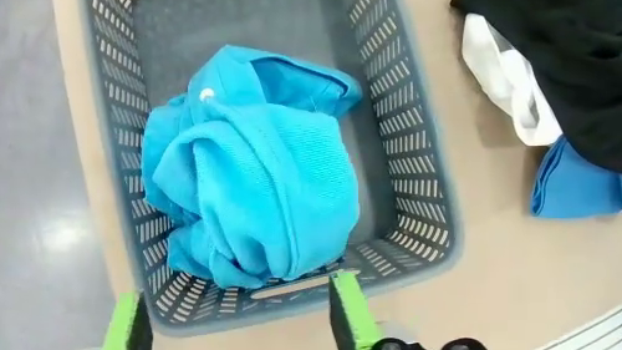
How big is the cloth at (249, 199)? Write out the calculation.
Real span ≈ 18.5 cm
Opposite edges: (248, 287), (253, 49)
Apparent span = √((253 - 248)² + (287 - 49)²) = 238 px
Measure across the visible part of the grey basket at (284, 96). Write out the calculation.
Real span ≈ 21.8 cm
Opposite edges: (106, 142), (417, 62)
Apparent span = √((417 - 106)² + (142 - 62)²) = 321 px
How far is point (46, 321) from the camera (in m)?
1.306
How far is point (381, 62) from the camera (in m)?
0.353
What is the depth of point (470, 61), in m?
0.389
